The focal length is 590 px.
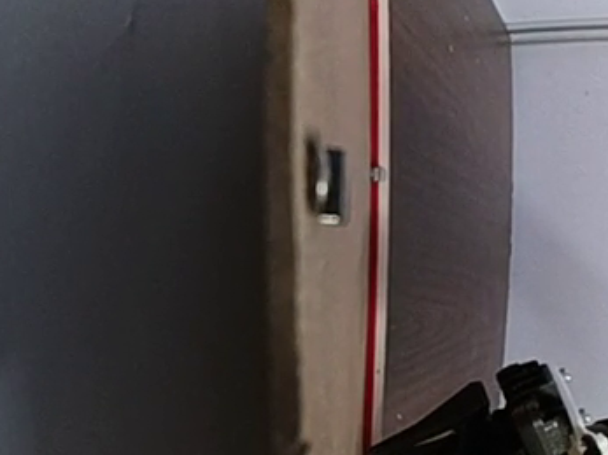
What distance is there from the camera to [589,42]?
847 mm

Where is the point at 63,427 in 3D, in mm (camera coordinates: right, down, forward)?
(-77, 63, 170)

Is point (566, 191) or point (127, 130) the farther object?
point (566, 191)

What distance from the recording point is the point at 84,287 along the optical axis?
0.592 feet

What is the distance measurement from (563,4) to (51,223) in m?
0.843

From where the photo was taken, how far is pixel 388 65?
0.412 meters

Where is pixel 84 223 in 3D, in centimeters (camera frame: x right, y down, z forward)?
(-7.0, -0.2, 18.1)

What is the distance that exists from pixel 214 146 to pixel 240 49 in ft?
0.156

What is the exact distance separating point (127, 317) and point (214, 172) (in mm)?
72

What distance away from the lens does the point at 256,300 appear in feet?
0.859

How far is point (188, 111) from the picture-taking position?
0.222m

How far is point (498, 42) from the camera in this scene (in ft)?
2.518

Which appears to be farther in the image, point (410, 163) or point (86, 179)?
point (410, 163)

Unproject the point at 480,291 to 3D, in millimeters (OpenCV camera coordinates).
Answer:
(206, 72, 662)

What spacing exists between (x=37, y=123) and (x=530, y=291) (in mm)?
805

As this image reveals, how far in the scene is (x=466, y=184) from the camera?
0.597 m

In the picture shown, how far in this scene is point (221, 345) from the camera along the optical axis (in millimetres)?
240

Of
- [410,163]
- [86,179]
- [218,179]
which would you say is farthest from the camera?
[410,163]

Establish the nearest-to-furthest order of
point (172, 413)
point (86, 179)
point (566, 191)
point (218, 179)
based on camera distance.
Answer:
point (86, 179), point (172, 413), point (218, 179), point (566, 191)

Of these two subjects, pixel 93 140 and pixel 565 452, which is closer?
pixel 93 140

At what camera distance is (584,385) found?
2.577ft

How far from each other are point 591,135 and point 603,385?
0.378 meters

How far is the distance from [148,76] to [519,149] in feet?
2.564
